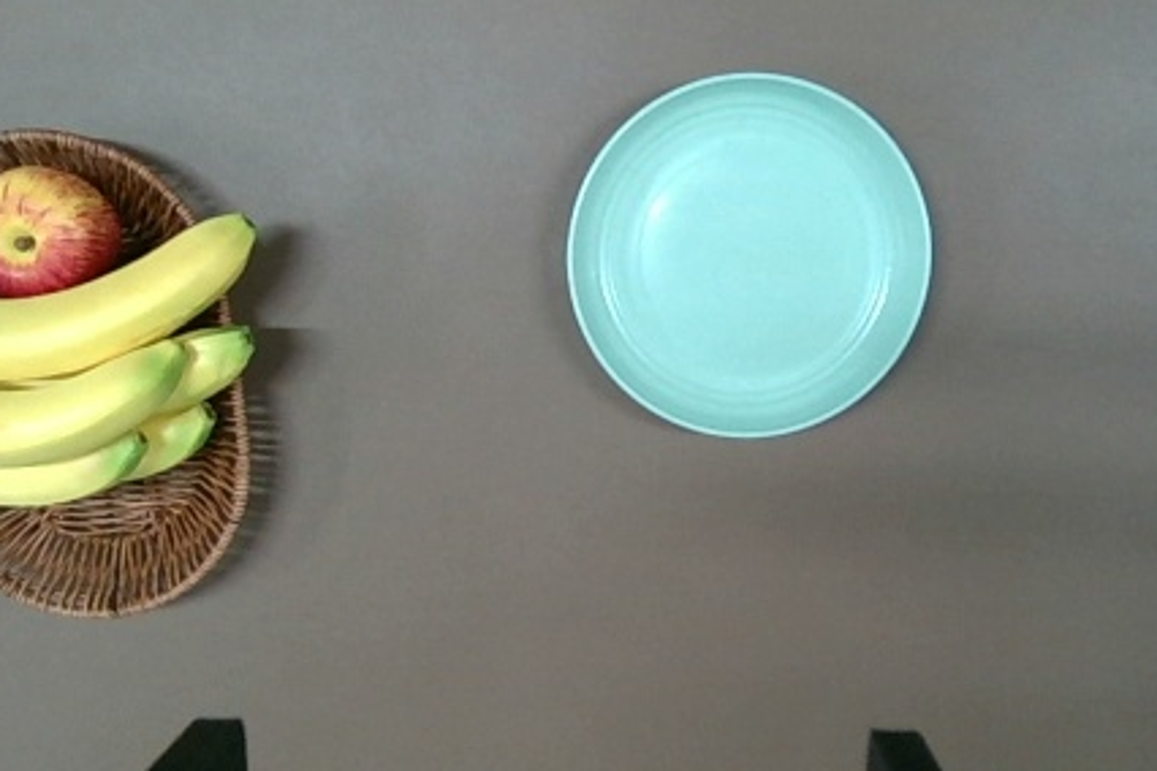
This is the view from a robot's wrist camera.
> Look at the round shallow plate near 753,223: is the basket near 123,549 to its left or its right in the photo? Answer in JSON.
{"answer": "left"}
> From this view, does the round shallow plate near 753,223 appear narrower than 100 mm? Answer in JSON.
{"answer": false}
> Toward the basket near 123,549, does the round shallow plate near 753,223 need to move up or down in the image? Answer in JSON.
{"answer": "down"}
